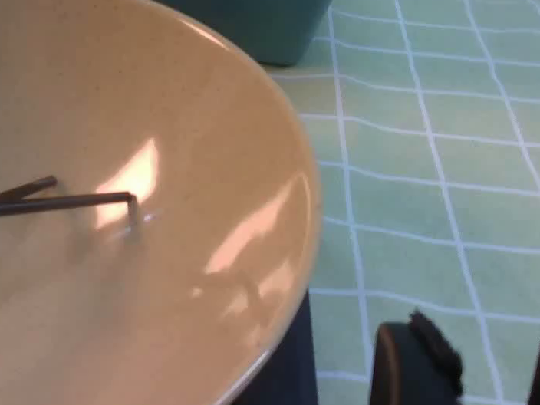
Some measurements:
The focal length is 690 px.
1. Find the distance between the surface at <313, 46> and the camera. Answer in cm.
About 37.7 cm from the camera.
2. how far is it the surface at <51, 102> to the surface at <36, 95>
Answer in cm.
0.6 cm
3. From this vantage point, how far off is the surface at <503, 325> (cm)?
About 25.5 cm.
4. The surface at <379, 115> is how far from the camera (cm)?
The camera is 33.8 cm from the surface at <379, 115>.
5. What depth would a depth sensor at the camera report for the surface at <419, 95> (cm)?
I'd say 35.5 cm.
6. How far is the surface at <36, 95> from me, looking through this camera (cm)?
24.4 cm.
